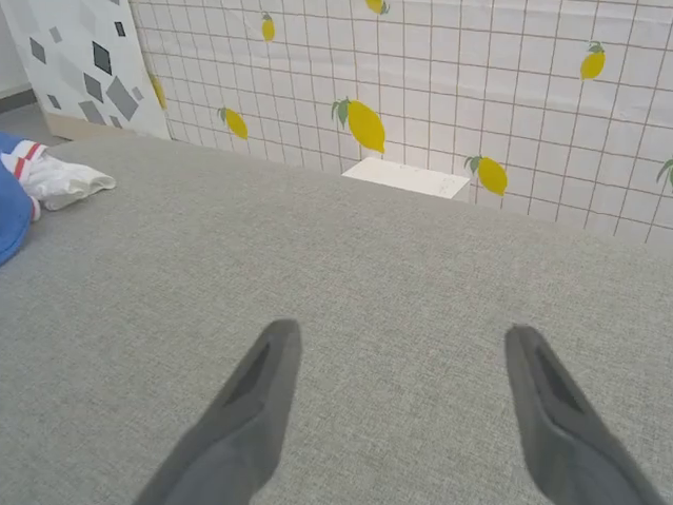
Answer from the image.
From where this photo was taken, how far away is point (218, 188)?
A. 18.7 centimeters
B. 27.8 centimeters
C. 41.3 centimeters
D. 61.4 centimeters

C.

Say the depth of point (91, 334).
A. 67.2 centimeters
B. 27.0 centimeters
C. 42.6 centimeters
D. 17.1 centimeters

B.

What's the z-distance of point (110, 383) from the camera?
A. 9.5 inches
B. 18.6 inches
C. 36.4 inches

A.

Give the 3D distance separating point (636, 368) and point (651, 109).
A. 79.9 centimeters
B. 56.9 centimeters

B.

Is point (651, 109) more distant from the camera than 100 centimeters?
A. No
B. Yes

A.

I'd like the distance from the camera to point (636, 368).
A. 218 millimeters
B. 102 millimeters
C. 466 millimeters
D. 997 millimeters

A.

